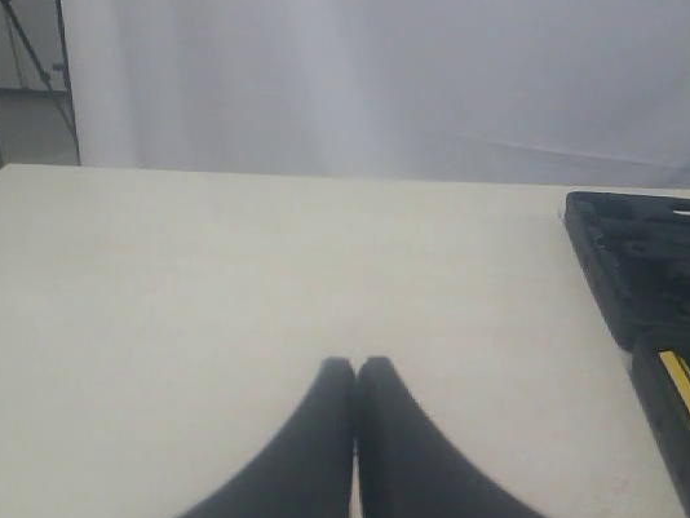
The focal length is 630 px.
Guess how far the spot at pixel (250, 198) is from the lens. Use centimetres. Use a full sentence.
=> The spot at pixel (250, 198) has a depth from the camera of 61.9 centimeters.
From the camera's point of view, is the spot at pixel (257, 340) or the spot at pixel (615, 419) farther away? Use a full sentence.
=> Seen from the camera, of the spot at pixel (615, 419) and the spot at pixel (257, 340) the further one is the spot at pixel (257, 340).
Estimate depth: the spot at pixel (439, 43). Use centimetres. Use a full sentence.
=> The camera is separated from the spot at pixel (439, 43) by 94.3 centimeters.
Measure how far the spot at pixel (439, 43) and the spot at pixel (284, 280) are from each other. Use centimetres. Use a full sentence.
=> Going straight from the spot at pixel (439, 43) to the spot at pixel (284, 280) covers 59.2 centimeters.
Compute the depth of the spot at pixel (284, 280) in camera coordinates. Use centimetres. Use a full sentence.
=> From where the picture was taken, the spot at pixel (284, 280) is about 49.6 centimeters away.
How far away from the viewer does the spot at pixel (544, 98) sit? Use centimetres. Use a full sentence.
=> The depth of the spot at pixel (544, 98) is 99.4 centimeters.
